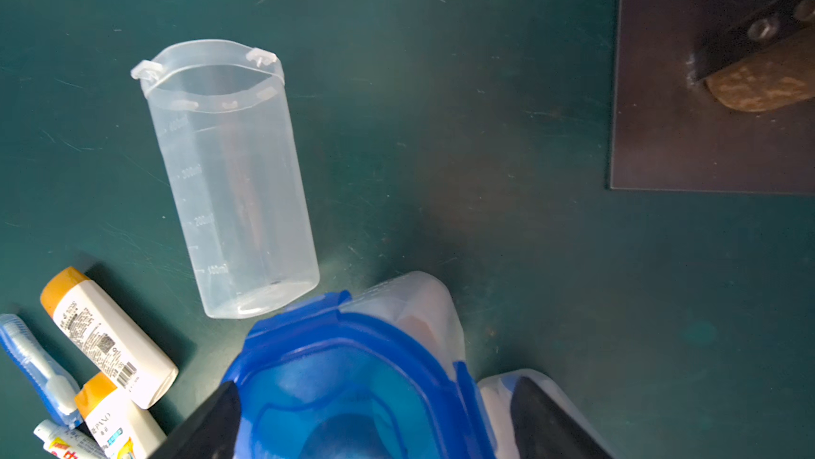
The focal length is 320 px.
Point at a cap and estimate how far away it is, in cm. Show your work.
Location: (70, 277)
Endpoints: (43, 305), (78, 271)
Size in pixels = sqrt((78 - 43)**2 + (305 - 271)**2) = 49 px
Actual size ~ 3.7 cm
Depth = focal length * actual size / size in pixels = 320 * 3.7 / 49 = 24.2 cm
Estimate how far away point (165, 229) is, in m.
0.257
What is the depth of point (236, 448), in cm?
8.9
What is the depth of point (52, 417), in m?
0.262
